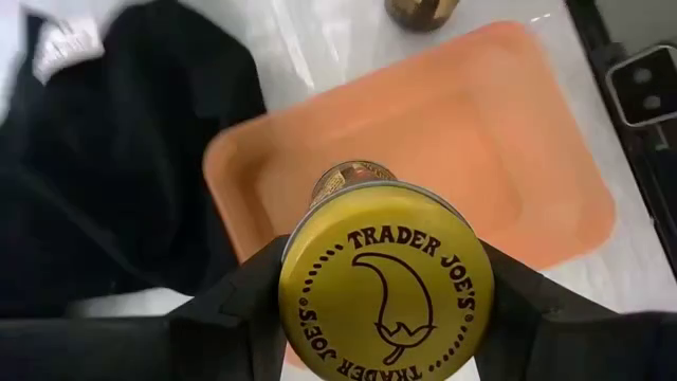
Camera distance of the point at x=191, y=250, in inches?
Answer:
8.0
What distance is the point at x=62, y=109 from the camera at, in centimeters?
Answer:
21.5
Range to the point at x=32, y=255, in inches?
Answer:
7.3
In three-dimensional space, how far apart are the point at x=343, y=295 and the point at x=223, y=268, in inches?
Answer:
5.8
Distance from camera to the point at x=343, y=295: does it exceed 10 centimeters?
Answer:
no
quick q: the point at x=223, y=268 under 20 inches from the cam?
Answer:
yes
